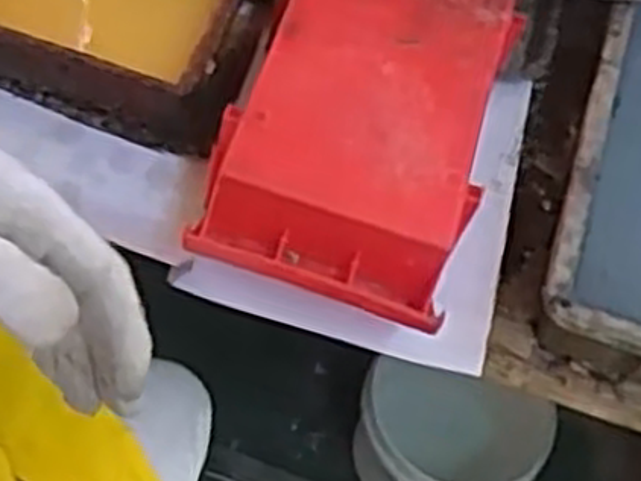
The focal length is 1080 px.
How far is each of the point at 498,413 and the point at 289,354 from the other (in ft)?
1.003

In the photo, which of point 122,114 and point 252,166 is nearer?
point 252,166

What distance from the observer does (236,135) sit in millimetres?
607

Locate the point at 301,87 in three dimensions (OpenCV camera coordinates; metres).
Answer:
(-0.011, -0.090, 0.632)

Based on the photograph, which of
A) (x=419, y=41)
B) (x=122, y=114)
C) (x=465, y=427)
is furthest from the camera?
(x=465, y=427)

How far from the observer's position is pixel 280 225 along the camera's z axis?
2.009 feet

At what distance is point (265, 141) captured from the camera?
60.8 centimetres

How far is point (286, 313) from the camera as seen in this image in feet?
2.257

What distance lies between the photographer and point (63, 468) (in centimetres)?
67.5

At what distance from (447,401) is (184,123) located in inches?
30.85

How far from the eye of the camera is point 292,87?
63.1 cm

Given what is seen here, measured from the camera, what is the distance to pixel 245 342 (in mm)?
1544

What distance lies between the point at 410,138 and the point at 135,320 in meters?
0.262

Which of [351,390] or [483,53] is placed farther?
[351,390]

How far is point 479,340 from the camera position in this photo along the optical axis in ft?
2.253

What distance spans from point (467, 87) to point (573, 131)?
17.9 cm

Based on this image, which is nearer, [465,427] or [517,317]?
[517,317]

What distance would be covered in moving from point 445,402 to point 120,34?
2.585 feet

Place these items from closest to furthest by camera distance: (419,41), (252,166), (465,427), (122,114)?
(252,166) < (419,41) < (122,114) < (465,427)

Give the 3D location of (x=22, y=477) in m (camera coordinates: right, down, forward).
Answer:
(-0.183, 0.146, 0.664)

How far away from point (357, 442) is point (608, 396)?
2.157 feet

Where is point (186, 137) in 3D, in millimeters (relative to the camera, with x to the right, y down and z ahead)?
(-90, -69, 723)

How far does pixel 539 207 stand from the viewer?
77.4 centimetres
